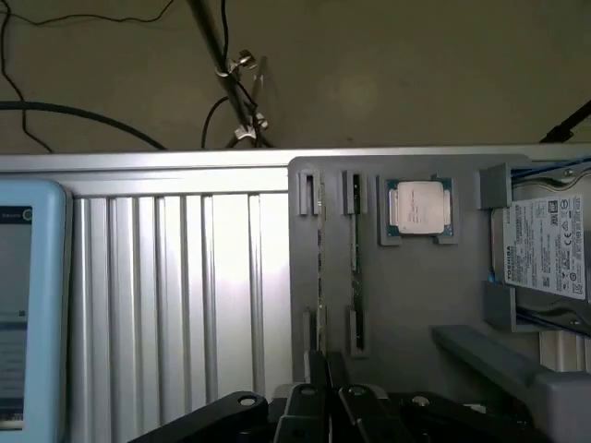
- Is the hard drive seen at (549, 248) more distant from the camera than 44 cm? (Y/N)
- N
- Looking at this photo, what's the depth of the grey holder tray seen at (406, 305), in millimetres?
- The camera is 302 mm from the grey holder tray seen at (406, 305).
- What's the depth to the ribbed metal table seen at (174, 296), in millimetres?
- It's roughly 304 mm from the lens.
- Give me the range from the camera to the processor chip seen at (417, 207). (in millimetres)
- Approximately 290 mm.
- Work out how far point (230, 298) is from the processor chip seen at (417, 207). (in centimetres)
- The distance is about 17.1 cm.
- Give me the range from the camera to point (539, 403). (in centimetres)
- Approximately 17.3 cm.
